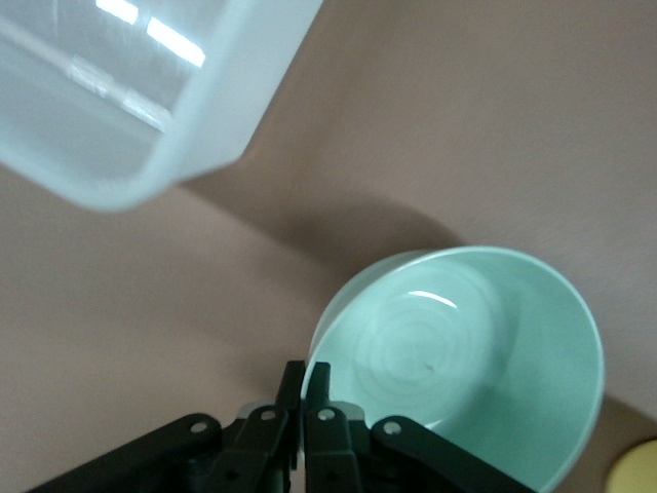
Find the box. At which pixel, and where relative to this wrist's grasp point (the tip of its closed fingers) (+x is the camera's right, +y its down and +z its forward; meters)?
[154, 113], offset (-0.066, -0.122, 0.007)

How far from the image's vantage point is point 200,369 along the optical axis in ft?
0.637

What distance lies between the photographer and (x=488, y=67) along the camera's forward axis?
169mm

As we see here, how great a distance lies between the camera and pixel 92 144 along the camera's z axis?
172mm

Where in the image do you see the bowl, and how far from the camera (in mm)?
(482, 359), 193 mm

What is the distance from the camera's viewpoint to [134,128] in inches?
6.75

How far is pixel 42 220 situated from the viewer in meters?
0.180

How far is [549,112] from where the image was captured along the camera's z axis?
17.3 centimetres

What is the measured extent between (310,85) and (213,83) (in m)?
0.042

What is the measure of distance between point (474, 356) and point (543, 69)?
0.134 metres

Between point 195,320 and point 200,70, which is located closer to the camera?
point 200,70

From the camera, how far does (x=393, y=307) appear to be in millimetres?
189

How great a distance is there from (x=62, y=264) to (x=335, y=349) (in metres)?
0.133

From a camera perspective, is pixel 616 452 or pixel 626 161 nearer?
pixel 626 161

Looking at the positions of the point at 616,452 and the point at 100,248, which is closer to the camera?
the point at 100,248

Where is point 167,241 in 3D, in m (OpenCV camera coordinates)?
(-0.075, -0.004, 0.182)

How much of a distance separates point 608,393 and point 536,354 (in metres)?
0.058

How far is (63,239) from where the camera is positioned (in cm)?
18.2

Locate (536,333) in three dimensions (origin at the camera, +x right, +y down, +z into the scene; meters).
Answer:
(0.091, 0.037, 0.176)
